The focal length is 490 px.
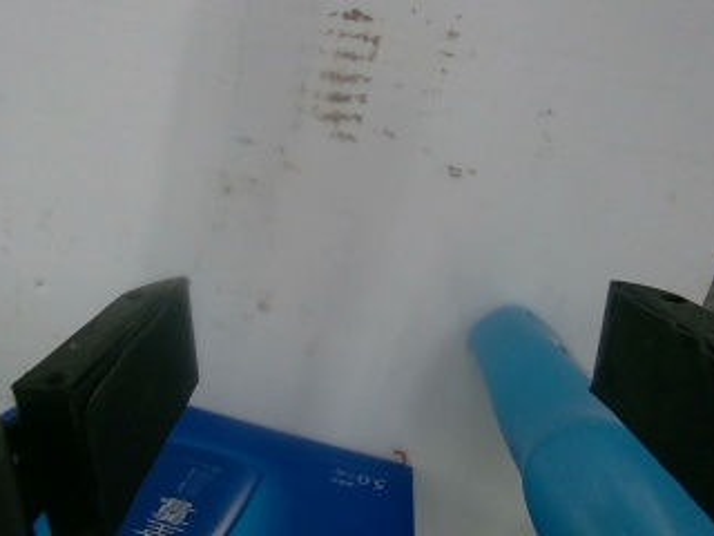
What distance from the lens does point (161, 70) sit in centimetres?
28.6

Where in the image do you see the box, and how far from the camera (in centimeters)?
(284, 494), 26.9 centimeters

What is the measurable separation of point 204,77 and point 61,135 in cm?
10.1

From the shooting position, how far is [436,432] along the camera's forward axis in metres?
0.320

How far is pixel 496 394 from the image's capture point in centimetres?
22.5

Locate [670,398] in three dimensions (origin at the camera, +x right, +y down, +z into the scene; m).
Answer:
(0.051, 0.021, 0.080)

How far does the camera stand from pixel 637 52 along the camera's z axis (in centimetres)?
26.5

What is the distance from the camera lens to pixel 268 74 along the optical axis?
28.2 cm

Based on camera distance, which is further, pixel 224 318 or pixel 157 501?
pixel 224 318

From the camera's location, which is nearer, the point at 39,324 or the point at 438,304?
the point at 438,304

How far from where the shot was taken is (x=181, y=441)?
29.0 cm

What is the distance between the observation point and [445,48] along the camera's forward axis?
0.272 m

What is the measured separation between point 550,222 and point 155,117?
9.66 inches

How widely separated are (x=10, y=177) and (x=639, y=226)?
0.391 meters

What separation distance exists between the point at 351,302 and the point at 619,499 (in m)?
0.186

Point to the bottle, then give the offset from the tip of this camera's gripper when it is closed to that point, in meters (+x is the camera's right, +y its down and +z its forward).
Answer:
(567, 447), offset (0.063, 0.052, 0.048)

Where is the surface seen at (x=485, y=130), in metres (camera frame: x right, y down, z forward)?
(0.073, -0.079, 0.279)

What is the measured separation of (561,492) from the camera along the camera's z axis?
156 mm

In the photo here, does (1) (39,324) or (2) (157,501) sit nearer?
(2) (157,501)
